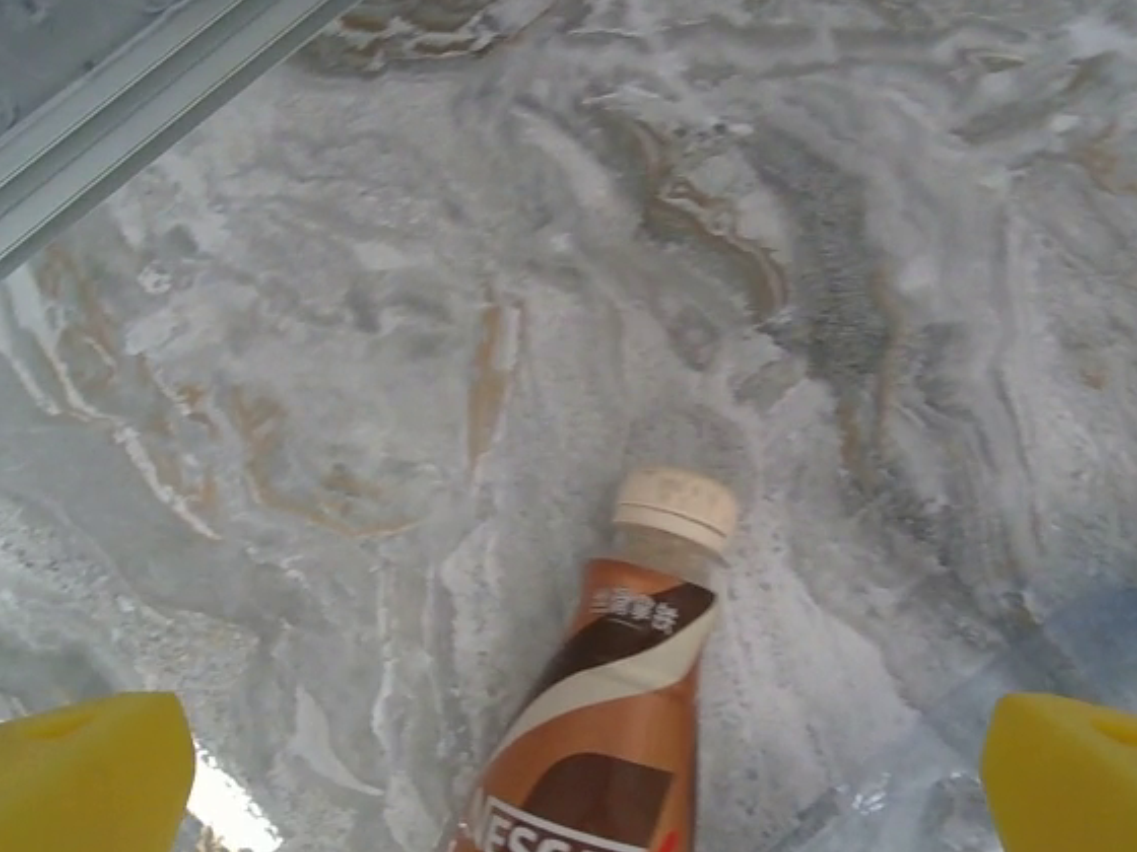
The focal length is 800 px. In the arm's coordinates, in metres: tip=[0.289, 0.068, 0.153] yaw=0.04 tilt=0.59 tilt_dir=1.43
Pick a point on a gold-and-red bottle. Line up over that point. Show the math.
Gold-and-red bottle: pixel (575, 834)
Spot straight below the gripper: (528, 622)
Error right in the picture ≈ 0.008 m
Error up in the picture ≈ -0.040 m
Picture right, in the arm's axes = (cos(yaw), sin(yaw)) = (cos(0.04), sin(0.04)) = (0.999, 0.040)
Picture up, in the arm's axes = (-sin(yaw), cos(yaw)) = (-0.040, 0.999)
Move = error right × picture right + error up × picture up = 0.008 × (0.999, 0.040) + (-0.040) × (-0.040, 0.999) = (0.010, -0.040) m
Target = tip + move = (0.289, 0.068) + (0.010, -0.040) = (0.299, 0.028) m
Distance to move = √(0.010² + (-0.040)²) = 0.041 m
Lined up before the move (within 0.02 m)? 0.041 ≥ 0.02, so no
